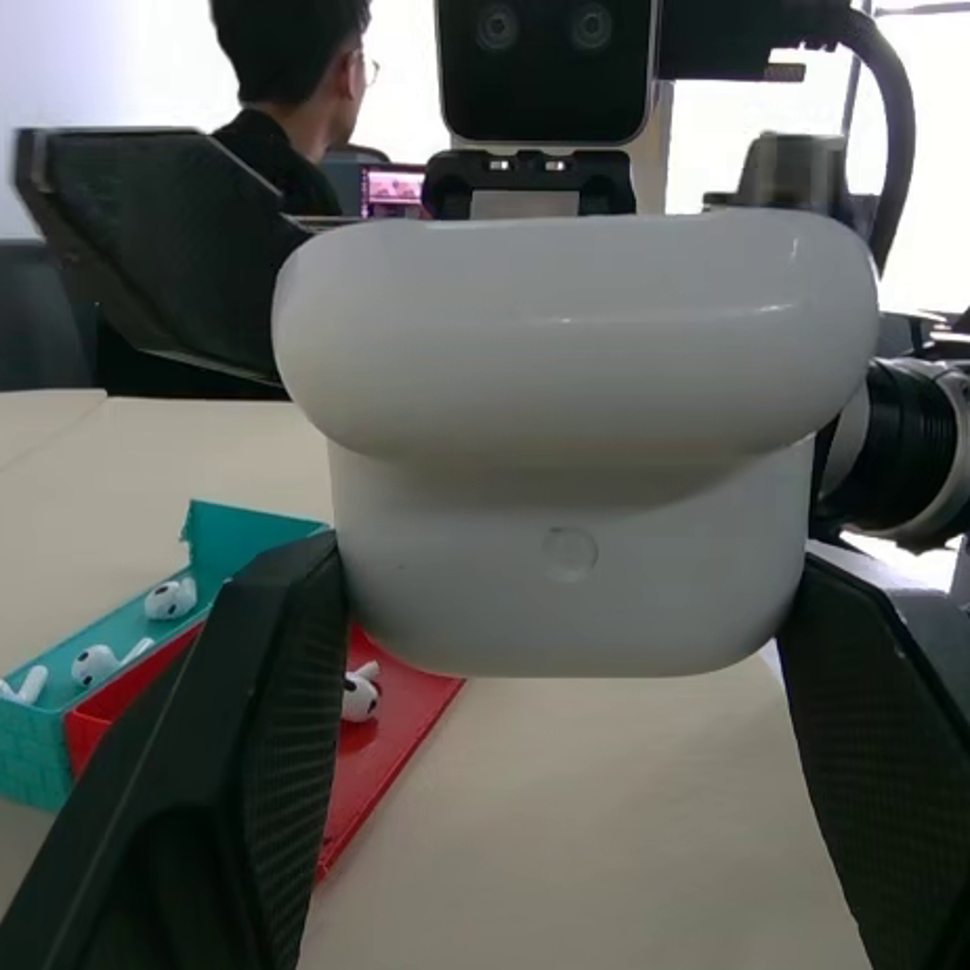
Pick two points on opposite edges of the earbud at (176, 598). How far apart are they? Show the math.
True size ~ 2.1 cm
Endpoints: (146, 605), (195, 595)
Size in pixels = sqrt((195 - 146)**2 + (605 - 595)**2) = 50 px
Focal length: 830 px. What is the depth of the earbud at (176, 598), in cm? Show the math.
Distance from the camera = focal length * true size / size in pixels = 830 * 2.1 / 50 = 34.9 cm
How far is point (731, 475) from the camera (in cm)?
8.0
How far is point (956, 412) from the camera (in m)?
0.262
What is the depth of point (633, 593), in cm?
8.5
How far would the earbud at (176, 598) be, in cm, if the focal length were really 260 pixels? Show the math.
Distance from the camera = focal length * true size / size in pixels = 260 * 2.1 / 50 = 10.9 cm
